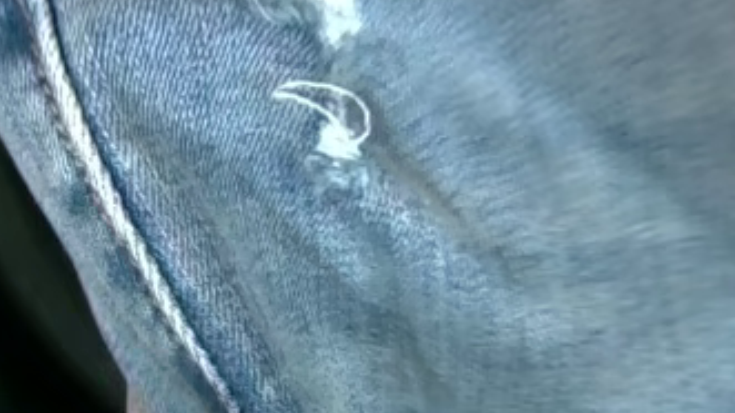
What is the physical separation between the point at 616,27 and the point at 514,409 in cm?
8.6

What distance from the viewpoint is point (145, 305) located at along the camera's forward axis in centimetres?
11.3

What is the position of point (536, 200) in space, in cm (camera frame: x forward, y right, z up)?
(15.6, 3.5, 0.1)

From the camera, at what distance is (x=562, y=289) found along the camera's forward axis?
0.509 feet

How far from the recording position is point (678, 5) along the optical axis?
6.73 inches

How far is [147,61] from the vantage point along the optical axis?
0.13m

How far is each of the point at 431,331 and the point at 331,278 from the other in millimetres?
24

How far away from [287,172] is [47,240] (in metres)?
0.05

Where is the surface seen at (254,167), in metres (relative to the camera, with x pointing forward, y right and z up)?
(0.132, -0.021, 0.007)

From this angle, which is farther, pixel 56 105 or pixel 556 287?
pixel 556 287

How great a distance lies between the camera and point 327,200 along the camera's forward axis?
137 millimetres

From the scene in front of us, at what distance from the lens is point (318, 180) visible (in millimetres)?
137

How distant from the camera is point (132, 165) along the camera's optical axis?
120 millimetres

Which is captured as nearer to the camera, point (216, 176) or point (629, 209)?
point (216, 176)

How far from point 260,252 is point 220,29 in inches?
1.63

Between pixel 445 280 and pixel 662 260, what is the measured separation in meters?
0.05

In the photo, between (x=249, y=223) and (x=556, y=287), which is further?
(x=556, y=287)

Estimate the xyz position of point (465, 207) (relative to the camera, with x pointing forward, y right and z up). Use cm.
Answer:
(14.9, 1.9, 0.0)

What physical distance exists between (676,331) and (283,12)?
10.8cm

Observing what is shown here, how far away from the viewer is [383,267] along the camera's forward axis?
0.14 meters

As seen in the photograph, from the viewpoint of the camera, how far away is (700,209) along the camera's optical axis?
17.0 cm
